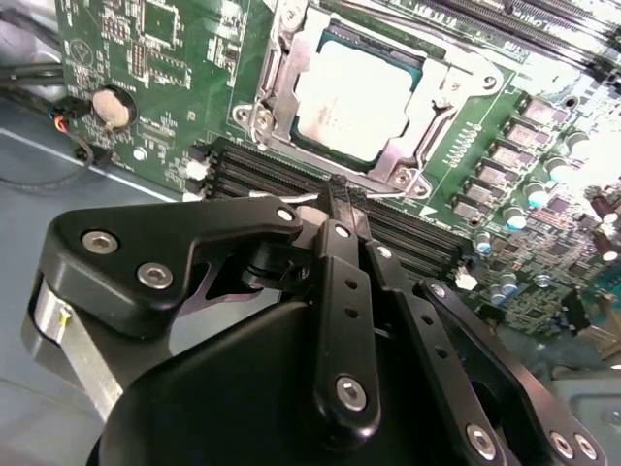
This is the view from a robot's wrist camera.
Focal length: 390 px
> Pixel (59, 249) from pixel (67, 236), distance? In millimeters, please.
3 millimeters
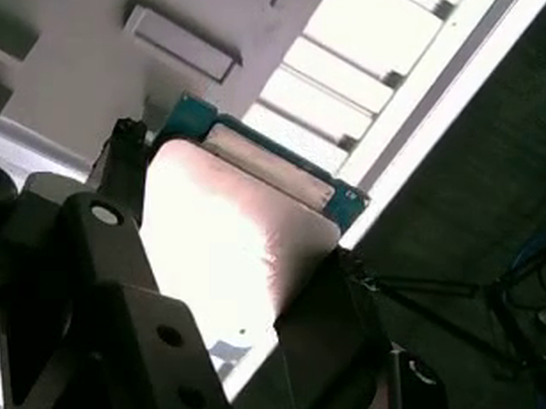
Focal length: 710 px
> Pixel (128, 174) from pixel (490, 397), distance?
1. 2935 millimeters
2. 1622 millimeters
2.
